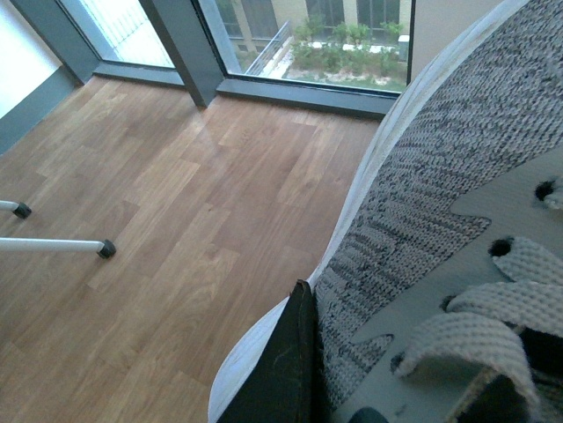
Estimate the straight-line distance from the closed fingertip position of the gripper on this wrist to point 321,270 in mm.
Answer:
7

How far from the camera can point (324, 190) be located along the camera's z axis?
0.97 metres

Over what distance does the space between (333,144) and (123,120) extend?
91.5 cm

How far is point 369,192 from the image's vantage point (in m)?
0.10

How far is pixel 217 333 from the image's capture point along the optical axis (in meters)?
0.80

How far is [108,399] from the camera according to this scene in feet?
2.56

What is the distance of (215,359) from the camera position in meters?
0.77

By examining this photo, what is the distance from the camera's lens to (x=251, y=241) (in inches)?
36.47

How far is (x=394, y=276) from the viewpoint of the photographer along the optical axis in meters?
0.07

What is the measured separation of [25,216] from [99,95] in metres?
0.70

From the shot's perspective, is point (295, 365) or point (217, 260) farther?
point (217, 260)

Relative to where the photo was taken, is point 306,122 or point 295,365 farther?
point 306,122

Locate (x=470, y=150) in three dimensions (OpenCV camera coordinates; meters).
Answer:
(0.042, -0.015, 0.078)

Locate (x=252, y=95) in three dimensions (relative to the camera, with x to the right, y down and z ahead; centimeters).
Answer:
(-10.3, -44.2, 128.1)

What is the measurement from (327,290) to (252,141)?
1123 mm

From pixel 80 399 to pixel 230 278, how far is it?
0.43 meters

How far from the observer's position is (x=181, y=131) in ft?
4.26

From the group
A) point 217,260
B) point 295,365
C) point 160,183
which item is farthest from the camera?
point 160,183

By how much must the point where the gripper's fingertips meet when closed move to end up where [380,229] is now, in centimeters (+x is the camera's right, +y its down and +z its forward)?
(1.5, -1.8, -1.8)

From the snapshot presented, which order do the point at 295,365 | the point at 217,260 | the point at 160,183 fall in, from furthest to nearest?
the point at 160,183
the point at 217,260
the point at 295,365

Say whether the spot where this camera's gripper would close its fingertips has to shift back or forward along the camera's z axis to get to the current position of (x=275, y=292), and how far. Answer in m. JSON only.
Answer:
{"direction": "forward", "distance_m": 0.722}

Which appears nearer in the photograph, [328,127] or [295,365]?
[295,365]

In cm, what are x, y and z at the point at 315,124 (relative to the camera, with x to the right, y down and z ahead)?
(11.2, -29.9, 114.4)

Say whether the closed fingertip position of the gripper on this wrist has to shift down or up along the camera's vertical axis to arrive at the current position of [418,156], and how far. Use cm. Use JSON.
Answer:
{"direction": "up", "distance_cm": 3.7}

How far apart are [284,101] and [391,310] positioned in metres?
1.23

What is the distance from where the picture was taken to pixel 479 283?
6.3 cm

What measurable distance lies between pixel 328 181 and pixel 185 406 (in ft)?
2.13
